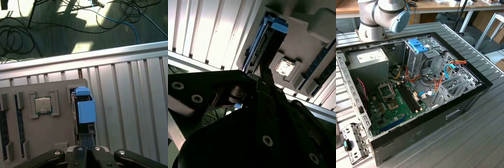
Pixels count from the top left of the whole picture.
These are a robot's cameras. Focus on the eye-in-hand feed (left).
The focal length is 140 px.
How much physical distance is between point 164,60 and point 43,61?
291 millimetres

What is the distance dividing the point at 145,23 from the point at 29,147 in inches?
51.51

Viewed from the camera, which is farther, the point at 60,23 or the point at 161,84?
the point at 60,23

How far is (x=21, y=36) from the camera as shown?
3.717 ft

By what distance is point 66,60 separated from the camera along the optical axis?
323 millimetres

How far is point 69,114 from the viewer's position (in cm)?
31.5

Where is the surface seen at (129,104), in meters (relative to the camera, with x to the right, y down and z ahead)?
(0.110, 0.050, 0.337)

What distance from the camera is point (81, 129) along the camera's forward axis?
0.168 metres

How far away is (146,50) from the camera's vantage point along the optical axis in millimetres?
340

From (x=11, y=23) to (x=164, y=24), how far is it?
1313 millimetres

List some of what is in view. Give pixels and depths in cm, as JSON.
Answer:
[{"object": "processor", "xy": [43, 105], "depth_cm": 29.8}, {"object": "grey parts tray", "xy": [54, 133], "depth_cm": 31.3}, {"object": "disk", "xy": [83, 108], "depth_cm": 16.5}]

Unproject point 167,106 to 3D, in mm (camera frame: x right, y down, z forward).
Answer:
(205, 57, 345)

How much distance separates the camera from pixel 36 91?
306 mm

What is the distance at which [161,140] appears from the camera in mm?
343

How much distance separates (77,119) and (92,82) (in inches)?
6.69

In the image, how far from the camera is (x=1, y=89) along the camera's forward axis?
0.991ft

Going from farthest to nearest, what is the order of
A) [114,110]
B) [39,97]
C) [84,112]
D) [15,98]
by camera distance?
[114,110]
[39,97]
[15,98]
[84,112]

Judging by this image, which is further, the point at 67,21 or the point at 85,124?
the point at 67,21
